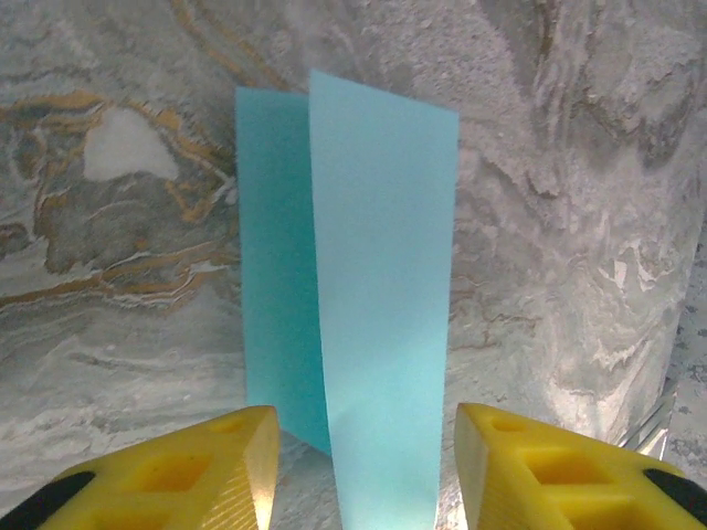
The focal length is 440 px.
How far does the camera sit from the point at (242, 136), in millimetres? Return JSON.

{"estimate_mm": 123}

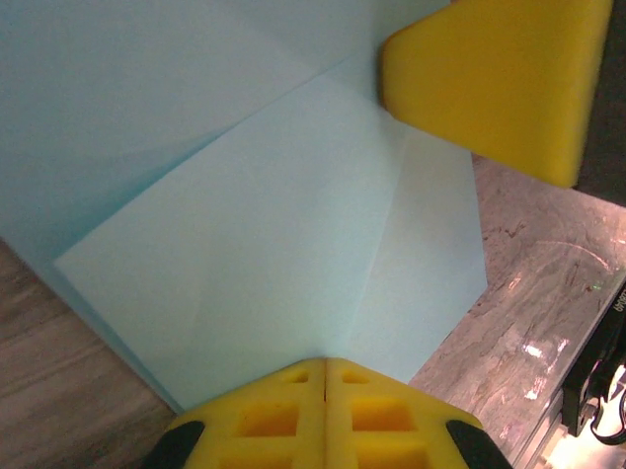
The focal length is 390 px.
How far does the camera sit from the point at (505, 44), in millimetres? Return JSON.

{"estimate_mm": 58}

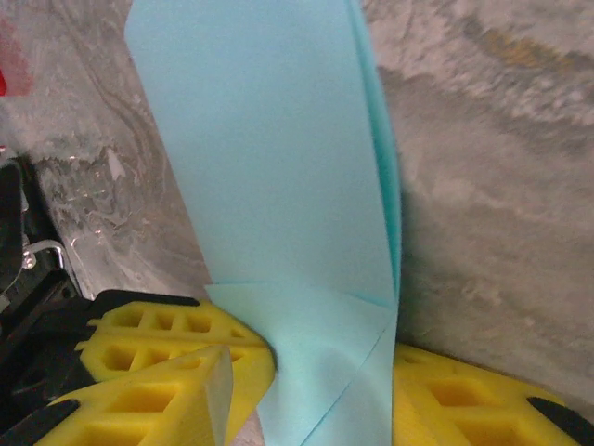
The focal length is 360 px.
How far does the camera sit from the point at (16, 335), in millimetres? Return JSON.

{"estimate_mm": 126}

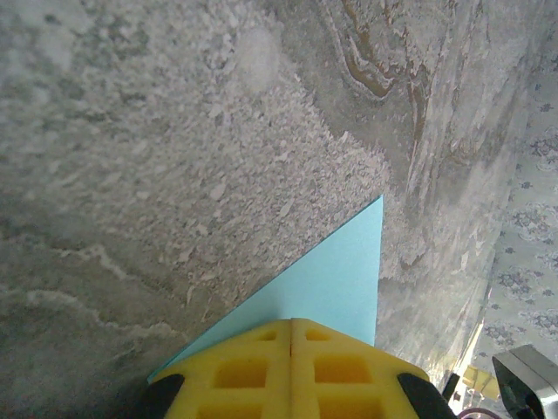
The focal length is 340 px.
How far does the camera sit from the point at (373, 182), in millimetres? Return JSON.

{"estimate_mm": 121}

